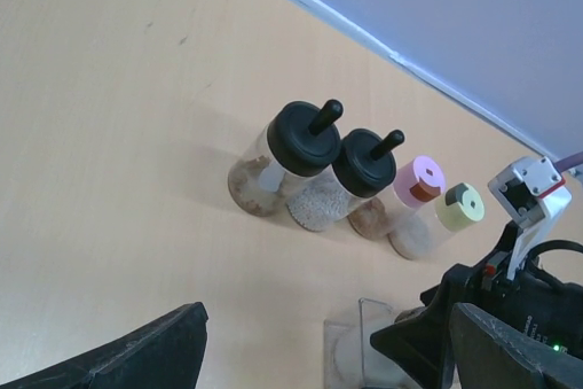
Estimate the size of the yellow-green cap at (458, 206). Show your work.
Physical size ≈ 5.4 cm
Endpoints: (438, 217), (480, 196)
Size in the image = √((480 - 438)² + (217 - 196)²) = 47 px
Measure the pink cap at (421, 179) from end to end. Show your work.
Physical size ≈ 5.5 cm
Endpoints: (397, 195), (440, 168)
Size in the image = √((440 - 397)² + (195 - 168)²) = 51 px
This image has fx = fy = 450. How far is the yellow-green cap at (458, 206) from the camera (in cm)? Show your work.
Depth = focal length × physical size / size in the image = 450 × 5.4 / 47 = 51.7 cm
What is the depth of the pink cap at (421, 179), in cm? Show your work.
Depth = focal length × physical size / size in the image = 450 × 5.5 / 51 = 48.5 cm
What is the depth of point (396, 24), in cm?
67.9
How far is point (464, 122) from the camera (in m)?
0.762
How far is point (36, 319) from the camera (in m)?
0.318
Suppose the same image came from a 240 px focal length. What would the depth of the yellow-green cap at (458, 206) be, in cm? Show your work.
Depth = focal length × physical size / size in the image = 240 × 5.4 / 47 = 27.6 cm
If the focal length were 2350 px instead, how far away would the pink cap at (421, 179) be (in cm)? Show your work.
Depth = focal length × physical size / size in the image = 2350 × 5.5 / 51 = 253.4 cm
